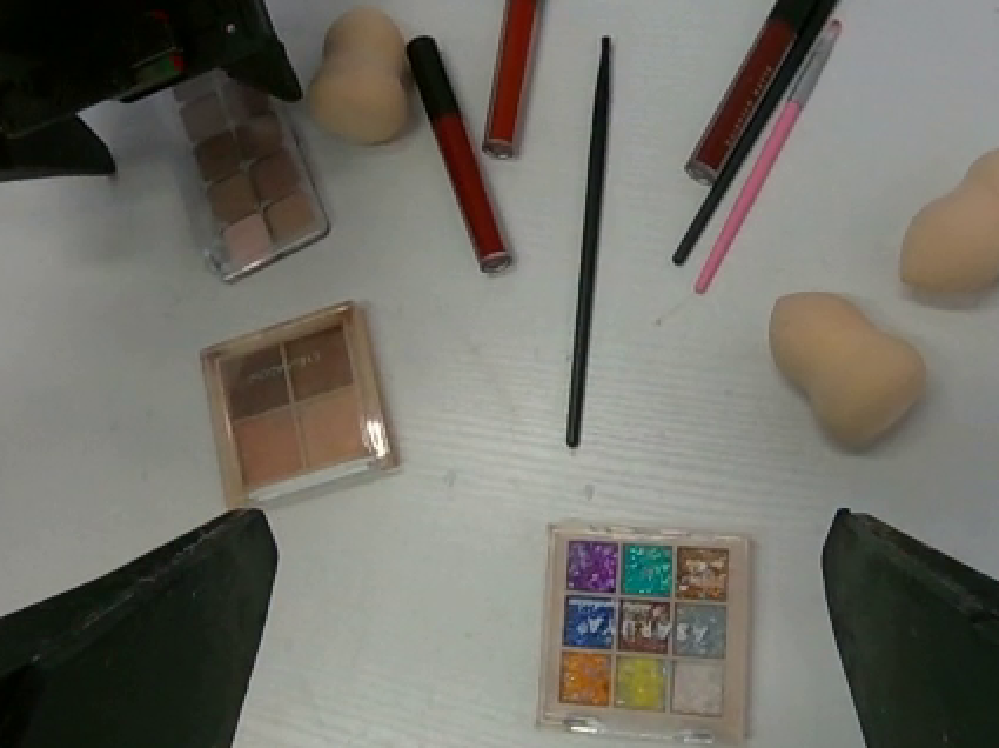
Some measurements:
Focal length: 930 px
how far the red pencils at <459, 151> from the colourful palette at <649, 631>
approximately 19.3 centimetres
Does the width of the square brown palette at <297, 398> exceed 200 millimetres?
no
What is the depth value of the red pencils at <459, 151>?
approximately 36.0 centimetres
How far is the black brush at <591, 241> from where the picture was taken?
approximately 35.0 centimetres
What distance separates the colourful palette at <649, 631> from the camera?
approximately 31.6 centimetres
